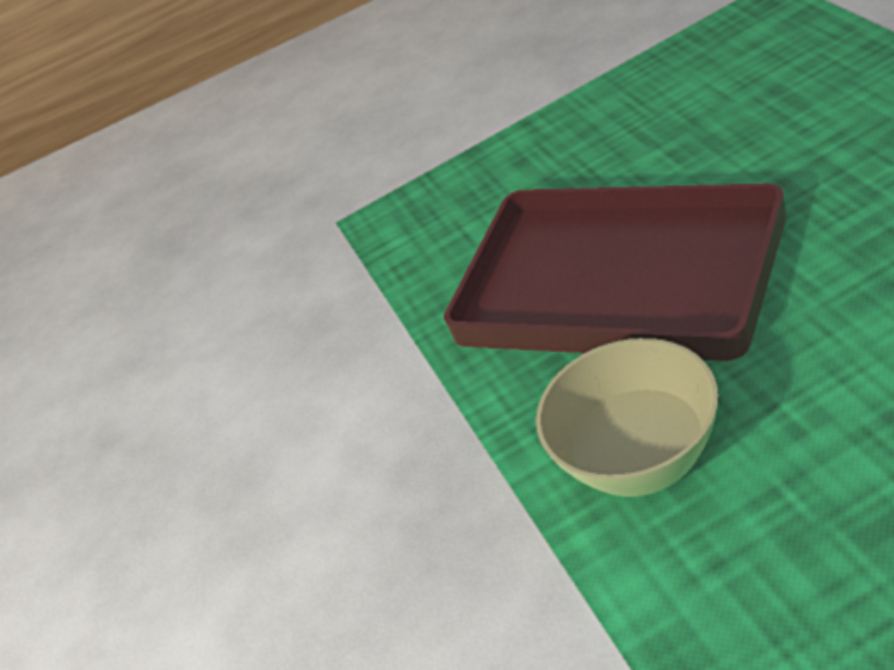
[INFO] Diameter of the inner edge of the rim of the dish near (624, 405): 6cm
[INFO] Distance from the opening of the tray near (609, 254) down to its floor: 1cm
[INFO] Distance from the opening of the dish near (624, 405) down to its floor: 2cm
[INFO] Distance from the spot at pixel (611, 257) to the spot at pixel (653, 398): 8cm
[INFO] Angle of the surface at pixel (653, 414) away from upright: 90°
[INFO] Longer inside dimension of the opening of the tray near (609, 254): 12cm
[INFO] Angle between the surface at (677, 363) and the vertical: 18°
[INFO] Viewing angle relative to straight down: 50°
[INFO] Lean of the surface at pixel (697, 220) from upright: 90°
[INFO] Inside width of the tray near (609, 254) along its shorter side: 8cm
